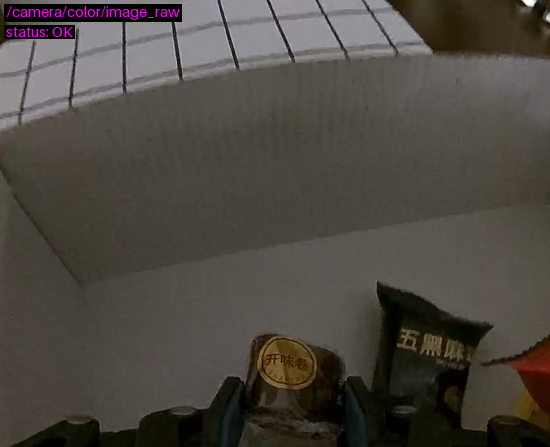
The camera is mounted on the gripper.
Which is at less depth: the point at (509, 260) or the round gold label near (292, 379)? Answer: The round gold label near (292, 379).
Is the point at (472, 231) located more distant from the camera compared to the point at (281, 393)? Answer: Yes.
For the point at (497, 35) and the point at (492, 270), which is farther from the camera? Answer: The point at (497, 35).
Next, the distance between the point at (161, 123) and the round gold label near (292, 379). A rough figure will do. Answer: 94 mm.
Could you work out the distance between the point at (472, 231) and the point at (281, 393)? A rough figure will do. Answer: 155 mm.
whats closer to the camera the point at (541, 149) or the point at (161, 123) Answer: The point at (161, 123).
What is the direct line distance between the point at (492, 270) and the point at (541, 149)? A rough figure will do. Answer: 69 mm.
